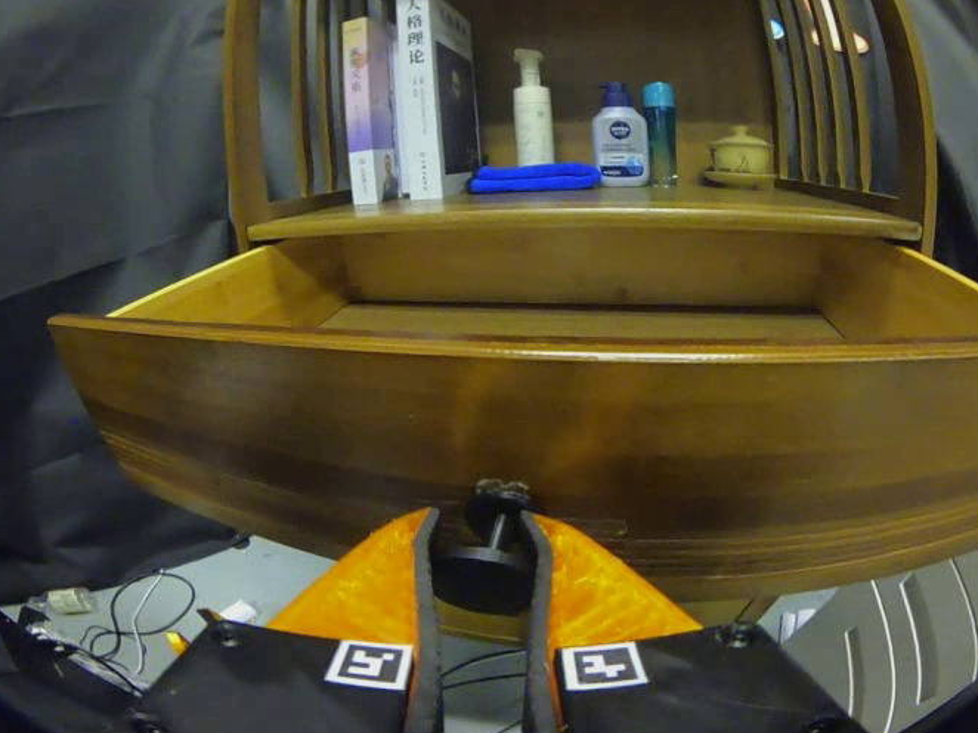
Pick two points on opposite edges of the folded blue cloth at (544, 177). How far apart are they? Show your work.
Physical size ≈ 13.6 cm
Edge pixels: (470, 180), (600, 175)
Size in pixels = sqrt((600 - 470)^2 + (180 - 175)^2) = 130 px
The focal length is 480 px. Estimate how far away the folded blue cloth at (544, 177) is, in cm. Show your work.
Distance = focal length * physical size / size in pixels = 480 * 13.6 / 130 = 50.2 cm
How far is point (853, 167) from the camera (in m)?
0.347
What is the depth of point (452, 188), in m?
0.490
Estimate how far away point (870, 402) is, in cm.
10.8
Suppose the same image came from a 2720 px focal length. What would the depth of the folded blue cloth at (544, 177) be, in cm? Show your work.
Distance = focal length * physical size / size in pixels = 2720 * 13.6 / 130 = 284.6 cm
